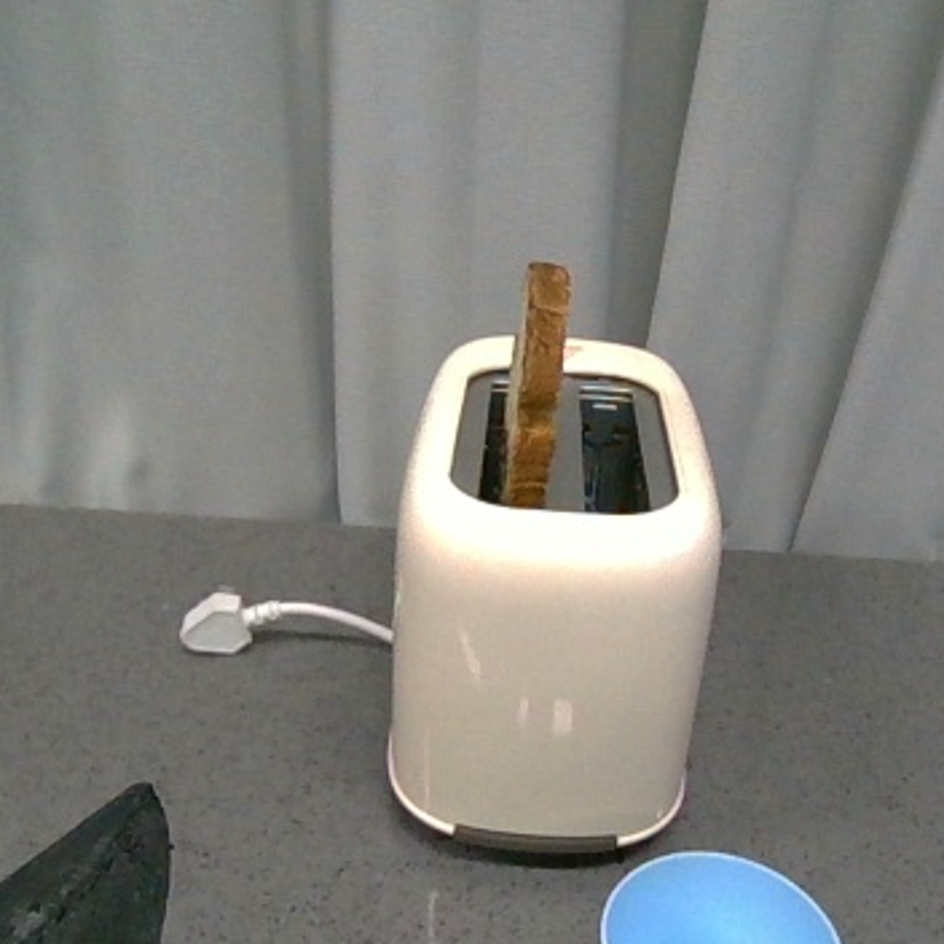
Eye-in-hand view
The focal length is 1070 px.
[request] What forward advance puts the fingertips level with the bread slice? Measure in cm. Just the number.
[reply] 30.8
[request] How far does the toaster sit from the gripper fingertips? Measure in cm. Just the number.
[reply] 30.9
